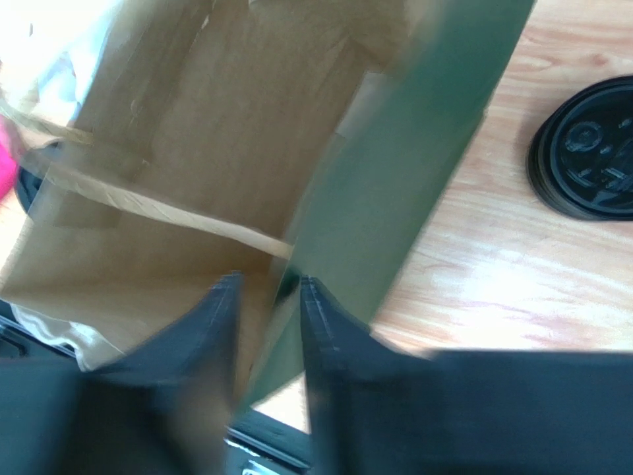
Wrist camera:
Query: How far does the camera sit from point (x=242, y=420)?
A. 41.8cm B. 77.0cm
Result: A
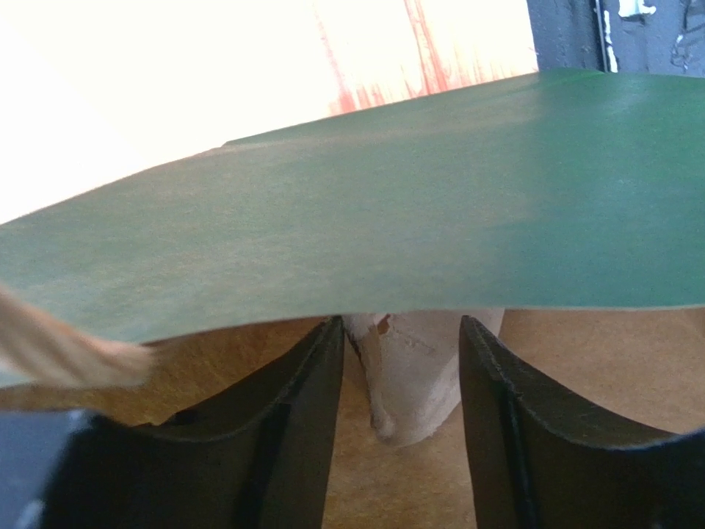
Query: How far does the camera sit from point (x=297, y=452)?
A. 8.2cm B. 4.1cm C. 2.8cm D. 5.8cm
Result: A
